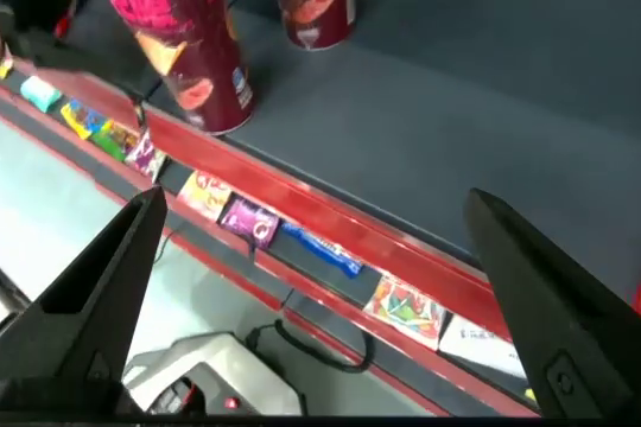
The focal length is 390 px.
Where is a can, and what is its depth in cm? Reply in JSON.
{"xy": [183, 30], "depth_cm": 23.3}
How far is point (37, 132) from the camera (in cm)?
151.3
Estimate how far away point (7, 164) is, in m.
1.618
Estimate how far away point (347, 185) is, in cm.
29.0
